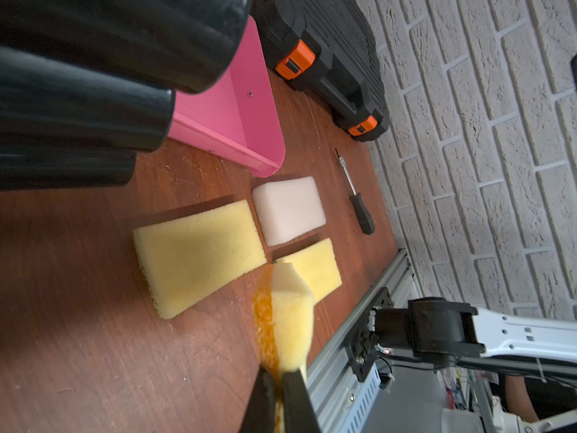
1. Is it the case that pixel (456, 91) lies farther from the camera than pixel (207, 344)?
yes
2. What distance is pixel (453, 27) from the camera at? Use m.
0.547 m
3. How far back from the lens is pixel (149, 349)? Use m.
0.182 m
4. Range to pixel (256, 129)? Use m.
0.277 m
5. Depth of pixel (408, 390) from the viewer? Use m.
0.505 m
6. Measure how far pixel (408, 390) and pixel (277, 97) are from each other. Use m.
0.590 m
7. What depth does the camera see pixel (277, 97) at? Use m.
0.385 m
